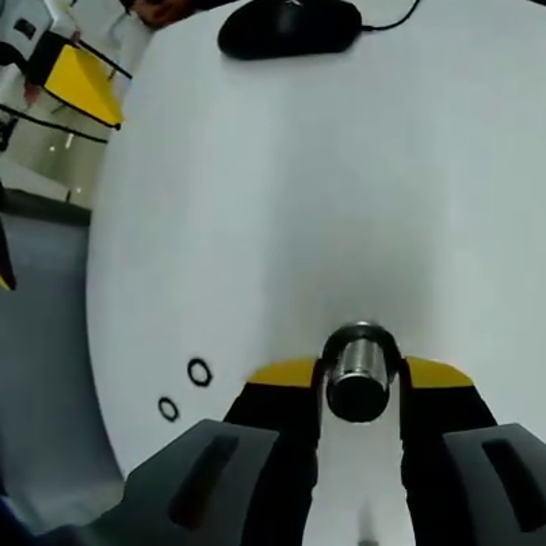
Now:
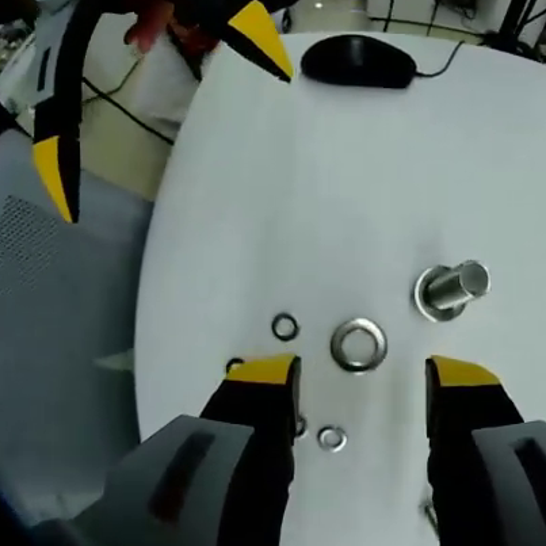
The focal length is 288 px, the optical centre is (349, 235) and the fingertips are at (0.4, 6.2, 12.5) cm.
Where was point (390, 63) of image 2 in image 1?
[331, 21]
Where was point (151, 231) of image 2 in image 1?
[89, 254]
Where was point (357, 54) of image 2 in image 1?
[287, 18]
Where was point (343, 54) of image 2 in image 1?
[271, 20]
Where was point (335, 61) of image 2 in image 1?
[259, 30]
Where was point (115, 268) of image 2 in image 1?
[60, 296]
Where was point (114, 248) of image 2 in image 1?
[57, 278]
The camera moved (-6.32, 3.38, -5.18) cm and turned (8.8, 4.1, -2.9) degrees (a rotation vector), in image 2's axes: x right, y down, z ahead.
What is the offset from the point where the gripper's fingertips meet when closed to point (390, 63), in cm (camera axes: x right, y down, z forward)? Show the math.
Same point in image 1: (331, 21)
Lens distortion: too large to triangulate
Estimated depth ≈ 23.5 cm
Right of the camera ≈ 3.9 cm
Down from the camera ≈ -16.3 cm
Offset = (right, down, depth) - fingertips = (3.9, -16.3, 23.5) - (0.4, 6.2, 12.5) = (3.5, -22.5, 11.0) cm
Between the fingers? no
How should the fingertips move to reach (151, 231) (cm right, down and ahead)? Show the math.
Same point in image 1: (89, 254)
Lens distortion: too large to triangulate
Estimated depth ≈ 20.2 cm
Right of the camera ≈ -16.8 cm
Down from the camera ≈ -0.4 cm
Offset = (right, down, depth) - fingertips = (-16.8, -0.4, 20.2) - (0.4, 6.2, 12.5) = (-17.2, -6.6, 7.7) cm
Between the fingers? no
